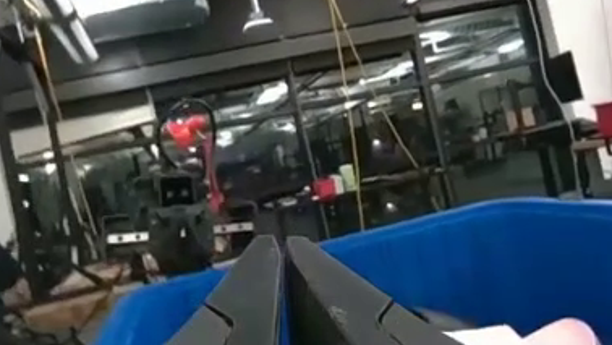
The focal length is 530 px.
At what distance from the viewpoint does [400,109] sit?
568.3 centimetres

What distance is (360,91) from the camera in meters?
5.617

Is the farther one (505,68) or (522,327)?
(505,68)

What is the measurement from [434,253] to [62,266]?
6.833 ft

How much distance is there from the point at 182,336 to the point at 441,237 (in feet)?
1.884

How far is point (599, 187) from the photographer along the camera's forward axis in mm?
4299

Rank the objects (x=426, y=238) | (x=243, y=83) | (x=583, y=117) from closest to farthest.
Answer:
1. (x=426, y=238)
2. (x=583, y=117)
3. (x=243, y=83)

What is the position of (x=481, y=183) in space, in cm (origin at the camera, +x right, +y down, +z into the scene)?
(179.0, 11.7, 573.9)

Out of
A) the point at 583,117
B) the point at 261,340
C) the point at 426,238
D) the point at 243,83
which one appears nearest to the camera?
the point at 261,340

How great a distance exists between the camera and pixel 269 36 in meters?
5.470

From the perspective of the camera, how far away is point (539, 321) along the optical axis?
0.600 metres

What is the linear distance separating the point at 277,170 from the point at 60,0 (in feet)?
8.969

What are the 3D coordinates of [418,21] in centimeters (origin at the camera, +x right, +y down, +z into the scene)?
(115.4, -157.8, 572.0)

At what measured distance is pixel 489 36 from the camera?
229.44 inches

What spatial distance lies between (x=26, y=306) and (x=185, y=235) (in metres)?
1.657

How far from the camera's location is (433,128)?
571.9 centimetres

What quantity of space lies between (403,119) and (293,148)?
1197 millimetres

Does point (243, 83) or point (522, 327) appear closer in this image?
point (522, 327)

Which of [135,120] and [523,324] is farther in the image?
[135,120]

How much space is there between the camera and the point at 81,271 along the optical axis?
2207mm

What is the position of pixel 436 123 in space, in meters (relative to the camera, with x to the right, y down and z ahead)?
(1.330, -0.506, 5.716)

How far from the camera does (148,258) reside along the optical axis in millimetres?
600

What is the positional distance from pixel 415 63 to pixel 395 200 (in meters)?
1.435
